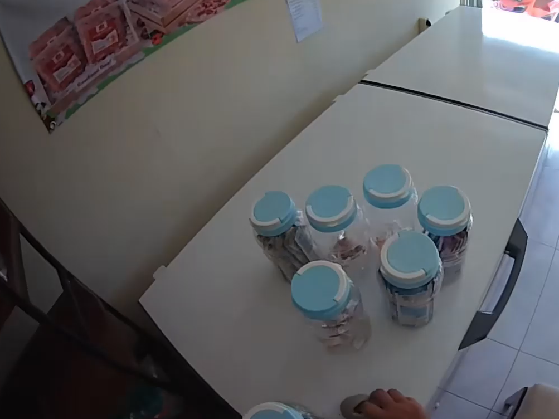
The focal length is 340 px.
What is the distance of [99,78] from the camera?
747mm

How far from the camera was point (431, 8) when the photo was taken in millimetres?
1892

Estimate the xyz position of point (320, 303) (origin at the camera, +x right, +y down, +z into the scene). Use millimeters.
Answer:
(53, 133, 472)

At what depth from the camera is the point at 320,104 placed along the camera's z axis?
120.0cm

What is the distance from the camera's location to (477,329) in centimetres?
54.9

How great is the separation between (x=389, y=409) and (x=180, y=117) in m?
0.870

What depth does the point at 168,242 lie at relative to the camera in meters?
0.941

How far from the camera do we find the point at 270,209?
628mm

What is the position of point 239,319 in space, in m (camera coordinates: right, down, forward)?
(-0.096, 0.232, 0.710)

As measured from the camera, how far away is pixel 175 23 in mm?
819

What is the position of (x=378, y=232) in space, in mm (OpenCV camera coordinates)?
(204, 49, 690)

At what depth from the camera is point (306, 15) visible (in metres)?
1.095

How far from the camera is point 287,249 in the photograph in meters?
0.649
